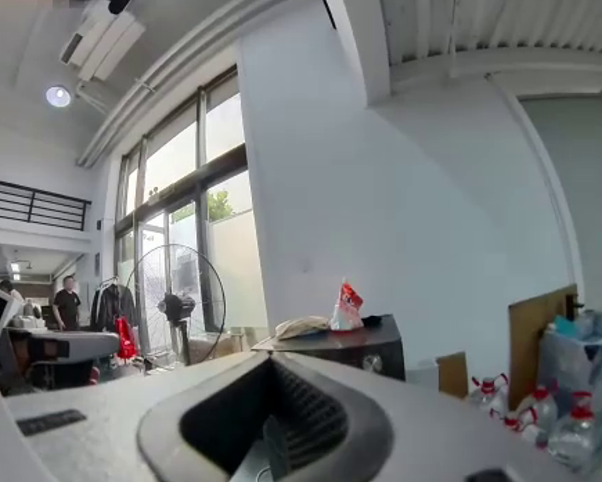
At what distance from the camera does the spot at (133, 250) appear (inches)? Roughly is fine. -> 113 inches
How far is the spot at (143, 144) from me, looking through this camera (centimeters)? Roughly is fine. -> 332 centimeters
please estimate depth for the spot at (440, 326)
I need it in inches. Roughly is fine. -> 46 inches
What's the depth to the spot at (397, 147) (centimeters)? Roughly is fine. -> 142 centimeters
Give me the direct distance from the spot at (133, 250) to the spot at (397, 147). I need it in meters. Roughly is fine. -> 3.88 meters
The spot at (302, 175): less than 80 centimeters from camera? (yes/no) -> No
